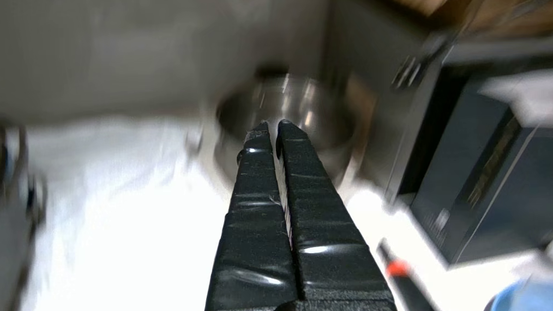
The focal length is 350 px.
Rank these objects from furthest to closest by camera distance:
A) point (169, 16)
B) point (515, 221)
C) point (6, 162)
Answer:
point (169, 16), point (515, 221), point (6, 162)

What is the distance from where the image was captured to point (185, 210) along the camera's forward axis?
56.6 centimetres

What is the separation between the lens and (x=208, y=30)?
67.7 cm

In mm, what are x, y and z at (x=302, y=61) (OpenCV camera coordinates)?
(57, -208, 784)

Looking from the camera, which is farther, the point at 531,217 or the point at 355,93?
the point at 355,93

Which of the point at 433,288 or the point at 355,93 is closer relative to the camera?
the point at 433,288

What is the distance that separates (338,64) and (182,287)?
19.44 inches

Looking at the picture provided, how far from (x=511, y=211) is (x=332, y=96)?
1.099 ft

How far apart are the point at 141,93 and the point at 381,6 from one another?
0.490 metres

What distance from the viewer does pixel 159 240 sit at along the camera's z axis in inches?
20.29

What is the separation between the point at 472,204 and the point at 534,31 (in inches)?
8.91

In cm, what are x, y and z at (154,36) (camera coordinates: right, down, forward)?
(-23.4, -22.9, 65.4)

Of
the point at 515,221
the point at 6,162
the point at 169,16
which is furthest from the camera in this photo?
the point at 169,16

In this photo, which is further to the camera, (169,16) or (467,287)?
(169,16)

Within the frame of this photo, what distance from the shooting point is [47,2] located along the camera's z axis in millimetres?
567

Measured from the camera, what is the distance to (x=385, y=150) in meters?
0.582

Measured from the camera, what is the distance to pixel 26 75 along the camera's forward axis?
63.2 cm

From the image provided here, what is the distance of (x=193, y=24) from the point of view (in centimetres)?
66.2

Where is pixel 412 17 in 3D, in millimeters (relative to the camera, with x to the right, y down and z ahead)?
(181, -185, 478)

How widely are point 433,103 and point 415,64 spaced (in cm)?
5.8

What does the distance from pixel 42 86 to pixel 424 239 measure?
29.23 inches

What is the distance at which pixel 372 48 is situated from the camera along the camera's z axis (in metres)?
0.578

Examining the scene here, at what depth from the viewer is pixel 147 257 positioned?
493 mm
